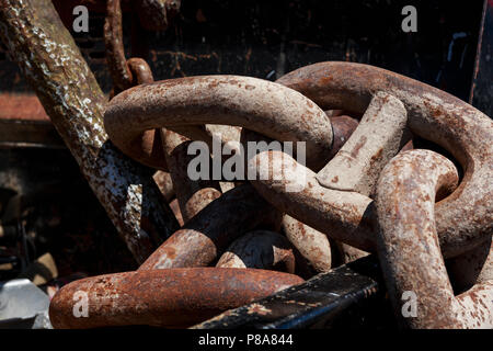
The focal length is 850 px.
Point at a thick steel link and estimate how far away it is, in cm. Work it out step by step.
Pixel: (163, 296)
Opposite edges: (49, 309), (301, 281)
Apparent span = √((301 - 49)² + (309 - 281)²) = 254 px
Real span ≈ 31.7 cm
Distance from the camera = focal length · real span / apparent span = 850 · 31.7 / 254 = 106.1 cm
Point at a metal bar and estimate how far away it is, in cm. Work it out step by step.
Pixel: (310, 302)
Opposite edges: (194, 328), (380, 282)
Apparent span = √((380 - 194)² + (328 - 282)²) = 192 px
Real span ≈ 20.8 cm
Distance from the camera = focal length · real span / apparent span = 850 · 20.8 / 192 = 92.1 cm
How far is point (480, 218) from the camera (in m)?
1.02
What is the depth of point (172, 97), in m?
1.18
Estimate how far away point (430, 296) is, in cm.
95.7
